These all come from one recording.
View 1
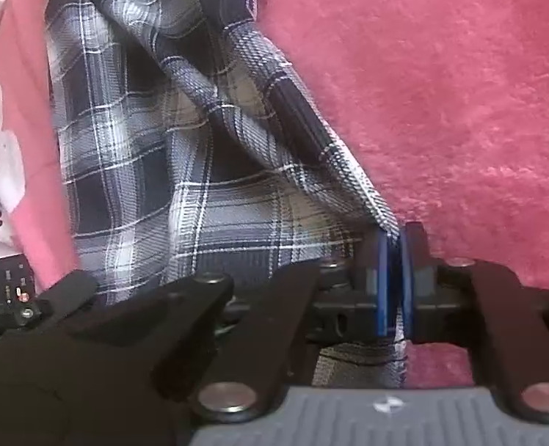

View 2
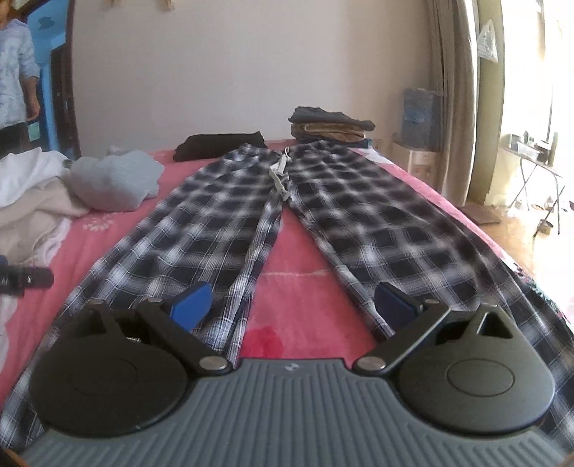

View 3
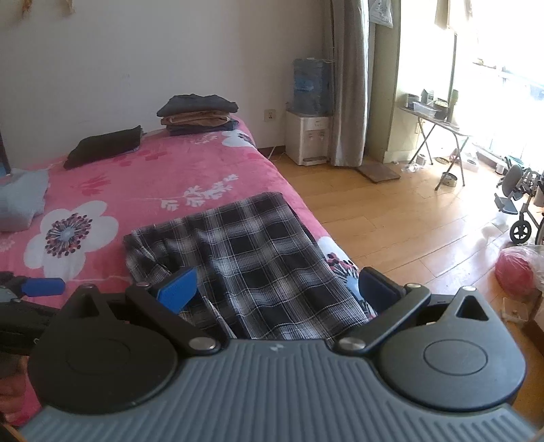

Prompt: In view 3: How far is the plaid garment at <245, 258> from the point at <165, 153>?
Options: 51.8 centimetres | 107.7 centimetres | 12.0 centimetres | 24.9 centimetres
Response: 51.8 centimetres

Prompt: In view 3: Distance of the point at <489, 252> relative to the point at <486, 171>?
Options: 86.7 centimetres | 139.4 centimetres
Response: 139.4 centimetres

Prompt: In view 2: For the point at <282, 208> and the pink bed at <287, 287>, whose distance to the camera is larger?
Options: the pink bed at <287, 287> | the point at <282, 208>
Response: the point at <282, 208>

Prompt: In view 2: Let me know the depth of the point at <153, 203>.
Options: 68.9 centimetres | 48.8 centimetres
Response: 48.8 centimetres

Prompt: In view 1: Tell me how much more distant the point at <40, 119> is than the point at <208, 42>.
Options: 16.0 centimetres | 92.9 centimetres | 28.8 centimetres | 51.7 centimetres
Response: 16.0 centimetres

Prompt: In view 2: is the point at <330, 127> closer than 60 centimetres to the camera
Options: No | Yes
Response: No

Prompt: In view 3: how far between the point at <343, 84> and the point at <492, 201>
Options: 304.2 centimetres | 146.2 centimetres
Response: 146.2 centimetres

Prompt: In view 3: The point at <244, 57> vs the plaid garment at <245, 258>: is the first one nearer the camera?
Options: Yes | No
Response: No

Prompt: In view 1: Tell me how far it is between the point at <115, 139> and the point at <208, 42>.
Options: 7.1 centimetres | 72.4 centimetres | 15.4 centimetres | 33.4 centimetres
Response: 7.1 centimetres

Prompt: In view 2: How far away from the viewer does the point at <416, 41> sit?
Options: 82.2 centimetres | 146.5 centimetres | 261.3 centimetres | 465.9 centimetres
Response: 146.5 centimetres

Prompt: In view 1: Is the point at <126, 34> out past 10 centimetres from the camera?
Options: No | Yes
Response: Yes

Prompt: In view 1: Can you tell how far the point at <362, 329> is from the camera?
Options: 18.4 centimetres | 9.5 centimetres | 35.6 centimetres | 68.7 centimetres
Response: 9.5 centimetres

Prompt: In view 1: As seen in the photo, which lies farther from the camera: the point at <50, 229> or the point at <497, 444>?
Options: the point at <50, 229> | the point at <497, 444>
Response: the point at <50, 229>

